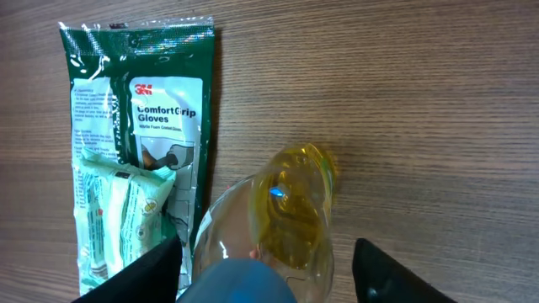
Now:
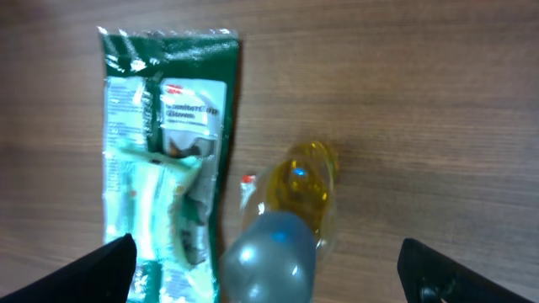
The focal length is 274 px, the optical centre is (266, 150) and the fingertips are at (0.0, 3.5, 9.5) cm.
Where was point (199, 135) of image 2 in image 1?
[175, 141]
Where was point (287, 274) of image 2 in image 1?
out of view
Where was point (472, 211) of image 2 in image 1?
[504, 222]
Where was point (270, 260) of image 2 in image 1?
out of view
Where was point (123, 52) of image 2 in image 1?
[87, 50]
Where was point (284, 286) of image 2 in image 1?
out of view
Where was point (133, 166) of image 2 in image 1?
[99, 180]
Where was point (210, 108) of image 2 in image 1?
[186, 109]
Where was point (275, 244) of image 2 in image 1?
out of view
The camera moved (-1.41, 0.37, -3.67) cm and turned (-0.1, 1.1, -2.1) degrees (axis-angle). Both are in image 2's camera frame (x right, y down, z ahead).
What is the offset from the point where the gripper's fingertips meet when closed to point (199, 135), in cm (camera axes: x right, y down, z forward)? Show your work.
In image 1: (175, 141)
Lens distortion: small
Without the rotation = (175, 141) rotated by (0.1, -1.1, 2.1) degrees = (170, 137)
Shift in x = 170 - 199 = -29 px
Pixels from centre = 170 - 266 = -96 px
Depth = (focal length * move right - pixels from centre * move ahead) / shift = (274 * (-1.41) - (-96) * (-3.67)) / (-29) = (-386.34 - 352.32) / (-29) = -738.66 / (-29) = 25.5 cm
Right of the camera = (x - centre x) * depth / focal length = (199 - 266) * 25.5 / 274 = -6.2 cm
Down from the camera = (y - centre y) * depth / focal length = (135 - 150) * 25.5 / 274 = -1.4 cm
Offset = (right, down, depth) - fingertips = (-6.2, -1.4, 25.5) - (0.0, 3.5, 9.5) = (-6.2, -4.9, 16.0) cm
Between the fingers? no
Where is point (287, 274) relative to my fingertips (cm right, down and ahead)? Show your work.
In image 1: out of view, so can't triangulate
Estimated depth ~ 8.4 cm
Right of the camera = (x - centre x) * depth / focal length = (287 - 266) * 8.4 / 274 = 0.6 cm
Down from the camera = (y - centre y) * depth / focal length = (274 - 150) * 8.4 / 274 = 3.8 cm
Offset = (right, down, depth) - fingertips = (0.6, 3.8, 8.4) - (0.0, 3.5, 9.5) = (0.6, 0.3, -1.1) cm
Between the fingers? yes
